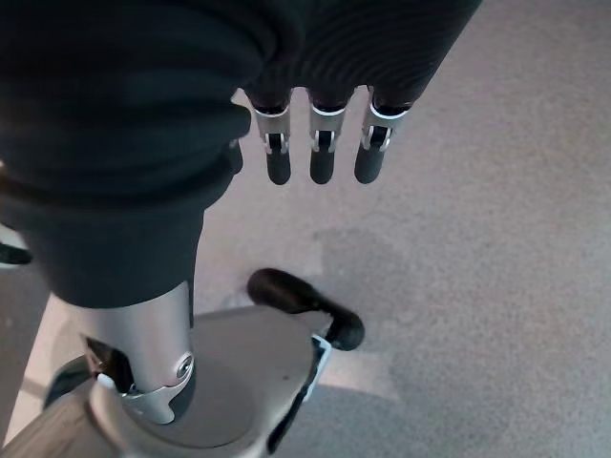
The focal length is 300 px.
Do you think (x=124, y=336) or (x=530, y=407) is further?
(x=530, y=407)

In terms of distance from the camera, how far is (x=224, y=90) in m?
0.064

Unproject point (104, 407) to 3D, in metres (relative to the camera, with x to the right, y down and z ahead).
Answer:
(-0.103, 0.090, 0.166)

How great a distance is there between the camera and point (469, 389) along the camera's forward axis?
0.423 meters

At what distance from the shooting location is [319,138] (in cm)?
17.0

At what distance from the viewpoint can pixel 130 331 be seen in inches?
3.61

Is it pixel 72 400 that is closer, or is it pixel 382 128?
pixel 382 128

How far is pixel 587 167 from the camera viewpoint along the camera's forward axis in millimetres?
437

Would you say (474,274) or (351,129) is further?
(351,129)

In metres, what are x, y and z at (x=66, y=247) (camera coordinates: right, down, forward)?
(-0.051, 0.001, 0.068)

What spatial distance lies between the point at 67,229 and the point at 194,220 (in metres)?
0.026

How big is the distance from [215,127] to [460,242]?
47.4cm

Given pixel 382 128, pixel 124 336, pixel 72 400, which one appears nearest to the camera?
pixel 124 336

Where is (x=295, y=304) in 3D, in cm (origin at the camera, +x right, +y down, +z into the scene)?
(0.6, 9.2, 45.1)

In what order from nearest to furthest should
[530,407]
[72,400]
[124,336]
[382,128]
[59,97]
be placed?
1. [59,97]
2. [124,336]
3. [382,128]
4. [72,400]
5. [530,407]

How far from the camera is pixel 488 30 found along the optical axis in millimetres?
494

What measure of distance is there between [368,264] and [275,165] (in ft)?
1.084

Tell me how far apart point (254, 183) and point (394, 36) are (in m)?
0.465

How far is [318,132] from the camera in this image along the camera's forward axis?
0.544 feet

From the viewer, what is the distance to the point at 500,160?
18.13 inches

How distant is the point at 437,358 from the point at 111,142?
488mm

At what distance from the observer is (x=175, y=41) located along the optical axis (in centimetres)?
5.0

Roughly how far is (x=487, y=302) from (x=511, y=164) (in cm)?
21.2
